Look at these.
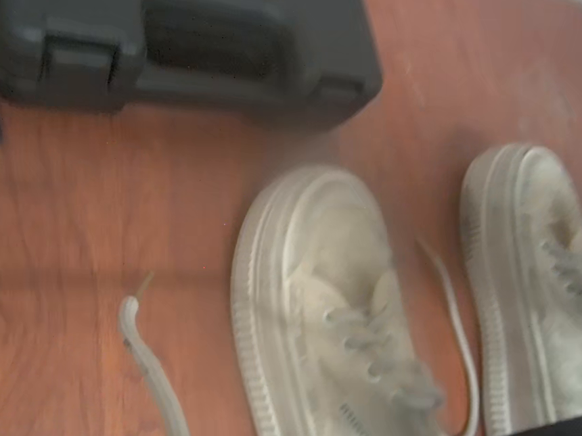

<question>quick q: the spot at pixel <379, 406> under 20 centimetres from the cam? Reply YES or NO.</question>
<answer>NO</answer>
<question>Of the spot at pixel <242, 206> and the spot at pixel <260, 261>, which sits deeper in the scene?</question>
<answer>the spot at pixel <242, 206></answer>
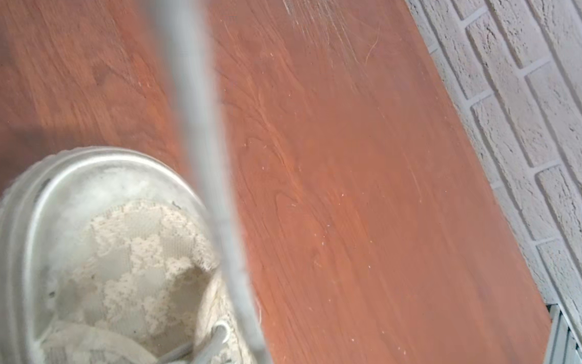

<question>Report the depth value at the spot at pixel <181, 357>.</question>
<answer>13.4 centimetres</answer>
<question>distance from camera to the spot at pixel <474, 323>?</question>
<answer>37.0 centimetres</answer>
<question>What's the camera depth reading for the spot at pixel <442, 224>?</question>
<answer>40.0 centimetres</answer>
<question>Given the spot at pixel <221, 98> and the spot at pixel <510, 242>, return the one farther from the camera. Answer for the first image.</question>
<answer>the spot at pixel <510, 242></answer>
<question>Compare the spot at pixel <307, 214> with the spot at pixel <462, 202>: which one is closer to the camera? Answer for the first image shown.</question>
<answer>the spot at pixel <307, 214></answer>
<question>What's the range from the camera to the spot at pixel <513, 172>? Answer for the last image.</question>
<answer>56.1 centimetres</answer>
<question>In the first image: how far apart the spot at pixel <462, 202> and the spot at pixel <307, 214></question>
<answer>19.4 centimetres</answer>
